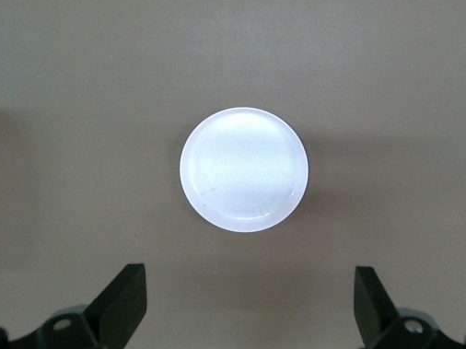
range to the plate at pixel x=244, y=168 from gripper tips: 369 mm
